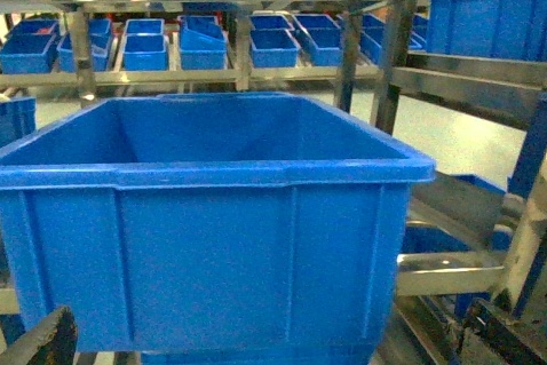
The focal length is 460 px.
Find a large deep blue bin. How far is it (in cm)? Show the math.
Pixel: (236, 220)
Opposite edges: (3, 227), (404, 217)
Apparent size = √((404 − 3)² + (227 − 217)²) = 401 px
Real size ≈ 31.1 cm
Depth = focal length × real size ÷ apparent size = 460 × 31.1 ÷ 401 = 35.7 cm
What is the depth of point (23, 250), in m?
0.359
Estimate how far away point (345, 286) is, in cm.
38.1
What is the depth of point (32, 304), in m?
0.377
